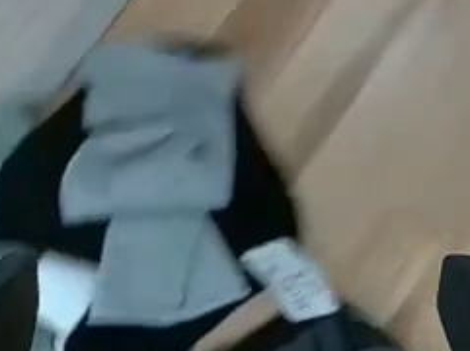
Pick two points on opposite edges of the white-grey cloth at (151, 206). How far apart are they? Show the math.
Actual span ≈ 15.2 cm
Edges: (147, 46), (155, 325)
Span in the image = √((155 − 147)² + (325 − 46)²) = 279 px
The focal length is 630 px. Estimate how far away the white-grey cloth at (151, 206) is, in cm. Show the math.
Distance from the camera = focal length × actual span / span in the image = 630 × 15.2 / 279 = 34.3 cm
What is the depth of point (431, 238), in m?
0.359
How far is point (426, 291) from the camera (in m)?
0.359
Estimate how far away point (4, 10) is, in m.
0.217
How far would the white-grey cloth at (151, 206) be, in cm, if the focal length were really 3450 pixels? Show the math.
Distance from the camera = focal length × actual span / span in the image = 3450 × 15.2 / 279 = 188.0 cm
